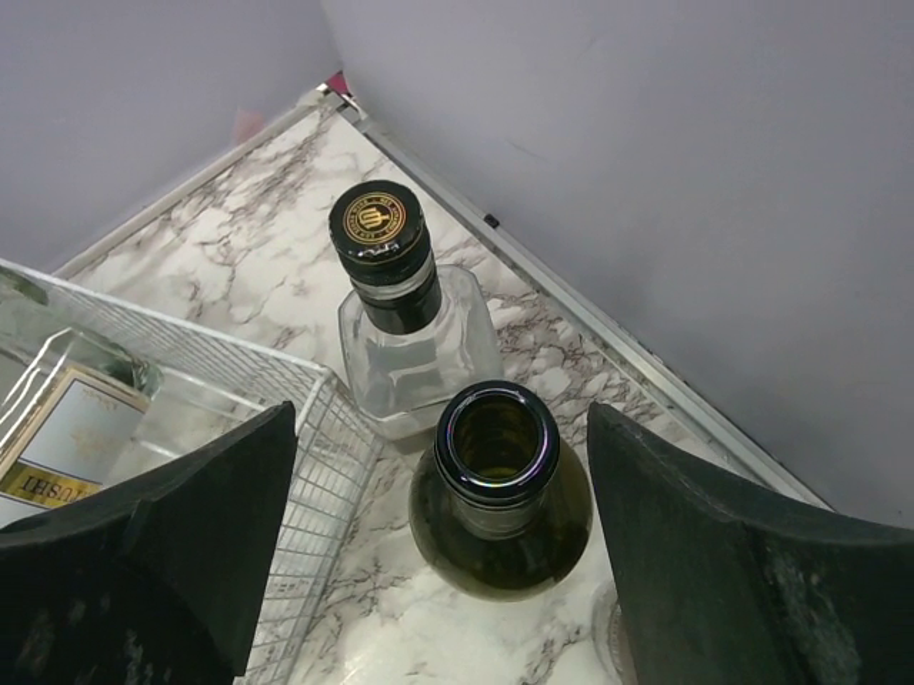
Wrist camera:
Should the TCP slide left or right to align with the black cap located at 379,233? left
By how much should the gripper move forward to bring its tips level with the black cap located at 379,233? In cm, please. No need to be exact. 5
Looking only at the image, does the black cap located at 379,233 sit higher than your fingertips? yes
